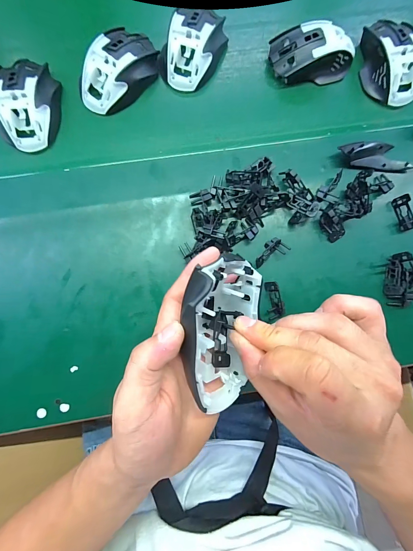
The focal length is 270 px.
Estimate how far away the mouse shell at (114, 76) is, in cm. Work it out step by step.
Endpoints: (116, 27), (115, 113)
Real size ≈ 10.8 cm
Apparent size = √((116 - 115)² + (113 - 27)²) = 86 px
Distance from the camera = focal length × real size / apparent size = 270 × 10.8 / 86 = 33.9 cm
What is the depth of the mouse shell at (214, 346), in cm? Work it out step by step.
Endpoints: (229, 253), (203, 412)
Real size ≈ 12.0 cm
Apparent size = √((229 - 203)² + (412 - 253)²) = 161 px
Distance from the camera = focal length × real size / apparent size = 270 × 12.0 / 161 = 20.1 cm
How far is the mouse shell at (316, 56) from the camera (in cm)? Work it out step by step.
Endpoints: (268, 52), (355, 52)
Real size ≈ 11.2 cm
Apparent size = 355 - 268 = 87 px
Distance from the camera = focal length × real size / apparent size = 270 × 11.2 / 87 = 34.8 cm
